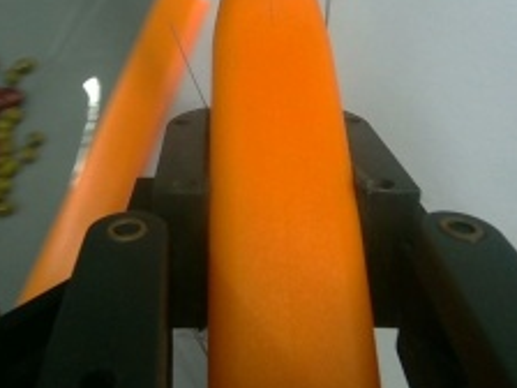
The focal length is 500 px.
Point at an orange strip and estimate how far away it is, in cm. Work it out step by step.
Position in the image: (135, 114)
Endpoints: (95, 141), (143, 163)
Size in the image = √((143 − 95)² + (163 − 141)²) = 53 px
Actual size ≈ 1.6 cm
Distance from the camera = focal length × actual size ÷ size in the image = 500 × 1.6 ÷ 53 = 15.1 cm
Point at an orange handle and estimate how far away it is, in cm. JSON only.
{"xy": [291, 347], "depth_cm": 6.6}
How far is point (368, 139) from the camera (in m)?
0.09
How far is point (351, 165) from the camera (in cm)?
8.3
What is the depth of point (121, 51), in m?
0.17
